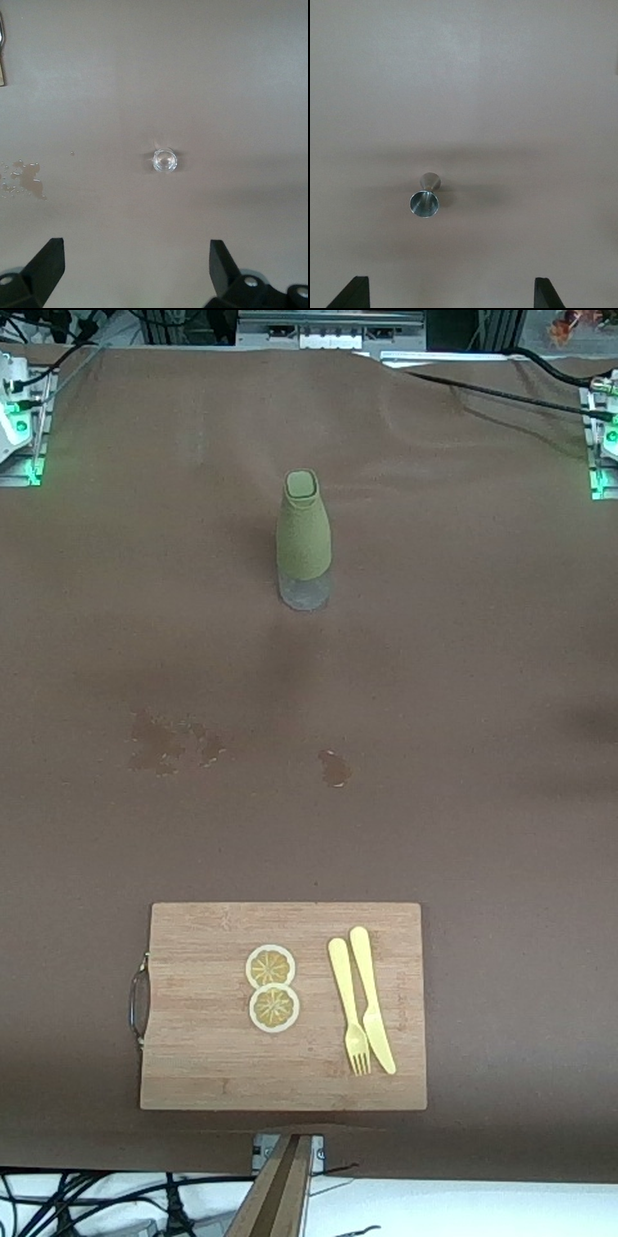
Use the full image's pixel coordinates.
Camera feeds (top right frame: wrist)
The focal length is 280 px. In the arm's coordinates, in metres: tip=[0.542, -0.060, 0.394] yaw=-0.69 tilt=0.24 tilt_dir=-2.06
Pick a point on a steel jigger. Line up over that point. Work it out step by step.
Steel jigger: pixel (426, 200)
Going straight down, the gripper lands at: (455, 143)
Gap right in the picture: about -0.050 m
Gap up in the picture: about -0.073 m
Picture right, in the arm's axes = (cos(yaw), sin(yaw)) = (cos(-0.69), sin(-0.69)) = (0.771, -0.637)
Picture up, in the arm's axes = (-sin(yaw), cos(yaw)) = (0.637, 0.771)
Move = gap right * picture right + gap up * picture up = -0.050 * (0.771, -0.637) + (-0.073) * (0.637, 0.771) = (-0.085, -0.024) m
Target = tip + move = (0.542, -0.060) + (-0.085, -0.024) = (0.457, -0.084) m
Distance to move = sqrt((-0.085)^2 + (-0.024)^2) = 0.088 m
Lined up before the move (within 0.02 m)? 0.088 >= 0.02, so no
